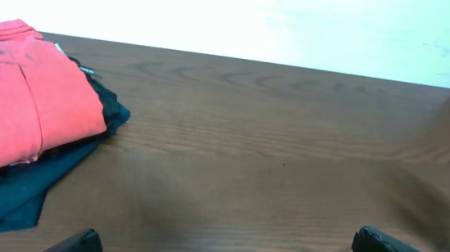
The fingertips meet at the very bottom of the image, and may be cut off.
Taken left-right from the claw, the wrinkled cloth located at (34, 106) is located 21.1 centimetres to the left.
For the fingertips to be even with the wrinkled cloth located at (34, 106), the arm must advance 20.5 centimetres.
